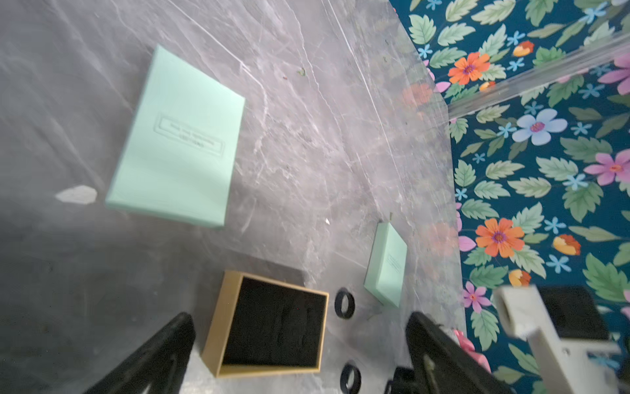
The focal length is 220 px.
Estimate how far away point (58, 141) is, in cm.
10.3
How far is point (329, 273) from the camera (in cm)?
20.8
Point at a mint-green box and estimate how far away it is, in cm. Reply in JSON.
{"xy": [176, 164], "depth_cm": 10.9}
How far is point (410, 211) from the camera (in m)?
0.351
